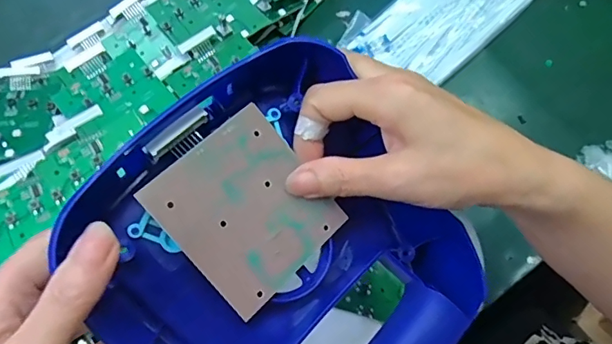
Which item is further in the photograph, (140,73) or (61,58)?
(61,58)

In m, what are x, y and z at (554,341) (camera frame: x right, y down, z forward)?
(0.229, 0.156, 0.454)

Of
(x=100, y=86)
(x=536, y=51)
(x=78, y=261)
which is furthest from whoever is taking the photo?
(x=536, y=51)

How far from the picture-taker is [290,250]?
0.249 meters

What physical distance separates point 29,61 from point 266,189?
0.998 ft

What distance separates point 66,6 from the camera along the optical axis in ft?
1.623

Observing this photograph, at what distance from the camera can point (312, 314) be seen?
262 millimetres

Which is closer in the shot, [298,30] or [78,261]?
[78,261]

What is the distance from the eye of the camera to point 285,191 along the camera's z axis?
0.832 feet

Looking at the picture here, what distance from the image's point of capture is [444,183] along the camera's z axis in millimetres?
219

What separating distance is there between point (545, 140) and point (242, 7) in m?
0.284

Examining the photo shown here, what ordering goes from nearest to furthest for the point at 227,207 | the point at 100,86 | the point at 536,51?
1. the point at 227,207
2. the point at 100,86
3. the point at 536,51

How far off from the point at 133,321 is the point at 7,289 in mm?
58

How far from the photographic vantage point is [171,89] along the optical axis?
396 millimetres

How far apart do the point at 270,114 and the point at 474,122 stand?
10.6 cm

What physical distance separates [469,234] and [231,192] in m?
0.126

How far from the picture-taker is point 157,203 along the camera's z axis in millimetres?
229

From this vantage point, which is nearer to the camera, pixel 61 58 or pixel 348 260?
pixel 348 260

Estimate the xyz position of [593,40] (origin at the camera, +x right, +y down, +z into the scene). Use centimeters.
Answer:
(26.2, -12.0, 44.9)

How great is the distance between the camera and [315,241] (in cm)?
25.7

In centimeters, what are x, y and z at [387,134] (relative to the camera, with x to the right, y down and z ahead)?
(3.9, -1.8, 23.7)

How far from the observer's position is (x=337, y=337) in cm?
36.1
